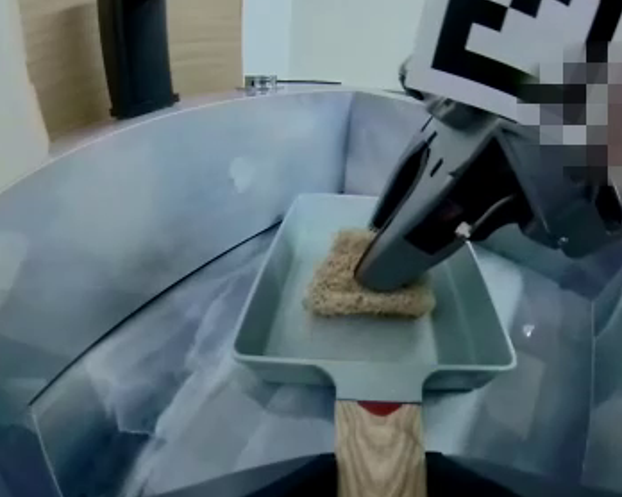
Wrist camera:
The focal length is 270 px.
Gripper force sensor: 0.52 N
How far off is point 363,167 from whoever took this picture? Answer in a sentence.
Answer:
Point 363,167 sits 345mm from the camera.
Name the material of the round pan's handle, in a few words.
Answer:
Wood, but the pan is rectangular.
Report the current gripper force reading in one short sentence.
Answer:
The gripper force sensor reads 0.52 N.
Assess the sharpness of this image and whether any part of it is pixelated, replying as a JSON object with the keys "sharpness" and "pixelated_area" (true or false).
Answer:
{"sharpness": "slightly soft", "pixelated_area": true}
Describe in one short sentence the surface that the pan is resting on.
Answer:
The pan rests on a bluish-grey, marbled-looking surface enclosed by raised walls.
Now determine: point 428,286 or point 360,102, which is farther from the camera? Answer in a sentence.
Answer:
Depth comparison of point 428,286 and point 360,102: the farther is point 360,102.
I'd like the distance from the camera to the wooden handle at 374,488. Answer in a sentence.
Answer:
The wooden handle at 374,488 sits 70mm from the camera.
